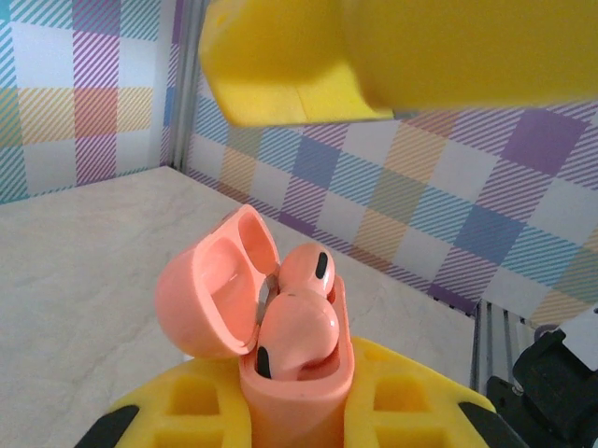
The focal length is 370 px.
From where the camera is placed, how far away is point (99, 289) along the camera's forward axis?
0.456m

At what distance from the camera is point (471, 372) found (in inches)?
19.96

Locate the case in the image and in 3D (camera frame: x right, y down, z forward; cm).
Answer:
(296, 411), at (0.0, 2.9, 5.8)

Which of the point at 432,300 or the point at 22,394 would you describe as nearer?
the point at 22,394

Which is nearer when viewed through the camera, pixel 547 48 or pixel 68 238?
pixel 547 48

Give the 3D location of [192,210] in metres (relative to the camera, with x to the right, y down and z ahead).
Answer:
(-0.192, -0.028, 0.693)

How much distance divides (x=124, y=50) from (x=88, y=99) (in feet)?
0.370

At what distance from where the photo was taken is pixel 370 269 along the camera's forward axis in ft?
2.213

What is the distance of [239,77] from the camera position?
6.7 centimetres

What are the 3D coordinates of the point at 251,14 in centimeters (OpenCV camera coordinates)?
(-0.8, -3.8, 6.6)

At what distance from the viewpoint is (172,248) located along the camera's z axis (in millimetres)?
572

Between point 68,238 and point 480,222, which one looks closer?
point 68,238

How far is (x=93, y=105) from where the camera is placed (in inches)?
25.71

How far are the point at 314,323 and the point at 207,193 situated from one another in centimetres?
73.5

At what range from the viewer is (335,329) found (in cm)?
6.7

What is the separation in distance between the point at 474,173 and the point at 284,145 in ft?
1.215

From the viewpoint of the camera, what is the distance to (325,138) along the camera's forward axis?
731 millimetres

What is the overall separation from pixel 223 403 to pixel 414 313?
1.911 ft
